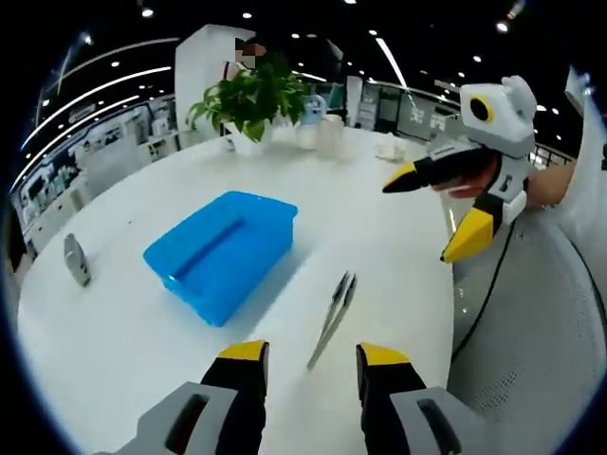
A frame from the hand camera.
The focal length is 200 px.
* **the spot at (384, 104) camera range (inches):** 182.6
* **measured distance the spot at (266, 184) to the spot at (248, 162) (inches):** 7.7
* **further back: the spot at (244, 217) or the spot at (266, 184):** spot at (266, 184)
* **camera distance difference the spot at (240, 93) vs the spot at (150, 322) (inches):** 9.9
* **distance the spot at (384, 104) to the spot at (150, 322) (inches):** 260.3
* **distance from camera to the spot at (248, 162) (inches):** 21.8
* **dist the spot at (240, 93) to the spot at (244, 217) (inches):** 16.0
